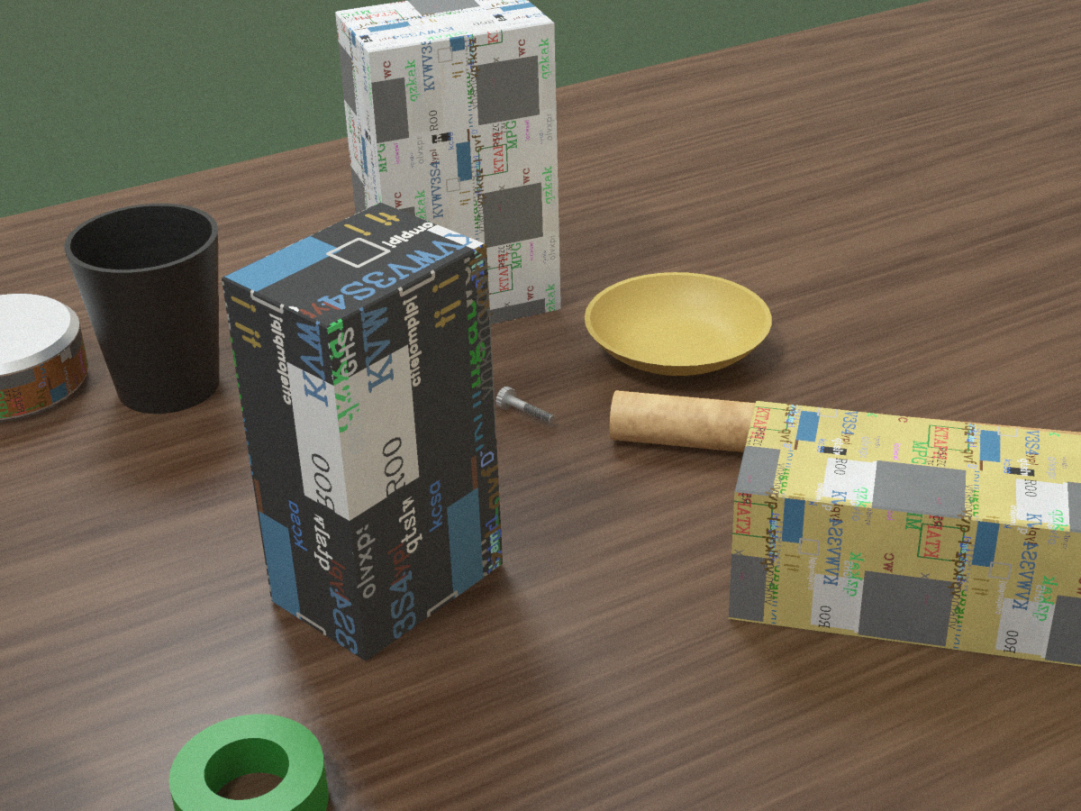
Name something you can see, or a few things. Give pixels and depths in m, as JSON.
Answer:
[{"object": "bolt", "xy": [511, 400], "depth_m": 0.834}, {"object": "bowl", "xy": [677, 323], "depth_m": 0.903}]

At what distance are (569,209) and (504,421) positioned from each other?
0.816 feet

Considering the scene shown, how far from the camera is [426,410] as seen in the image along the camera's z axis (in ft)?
2.134

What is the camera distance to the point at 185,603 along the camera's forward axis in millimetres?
716

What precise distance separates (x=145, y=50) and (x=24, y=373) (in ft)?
10.547

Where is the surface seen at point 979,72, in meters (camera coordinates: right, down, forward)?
(0.333, -0.253, 1.213)

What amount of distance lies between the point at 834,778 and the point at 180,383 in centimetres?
40.5

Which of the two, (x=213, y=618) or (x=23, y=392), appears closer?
(x=213, y=618)

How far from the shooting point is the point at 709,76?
1.222 m

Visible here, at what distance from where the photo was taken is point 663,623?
69.6cm

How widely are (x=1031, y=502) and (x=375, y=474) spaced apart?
26.5 centimetres

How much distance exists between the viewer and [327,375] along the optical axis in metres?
0.603

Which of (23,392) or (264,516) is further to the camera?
(23,392)

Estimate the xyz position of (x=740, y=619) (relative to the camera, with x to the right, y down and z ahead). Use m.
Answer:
(0.087, 0.093, 0.694)

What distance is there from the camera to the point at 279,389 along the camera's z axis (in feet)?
2.071

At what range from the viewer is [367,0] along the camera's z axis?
4114 mm

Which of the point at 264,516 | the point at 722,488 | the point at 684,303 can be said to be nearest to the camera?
the point at 264,516

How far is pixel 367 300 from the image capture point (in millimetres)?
605
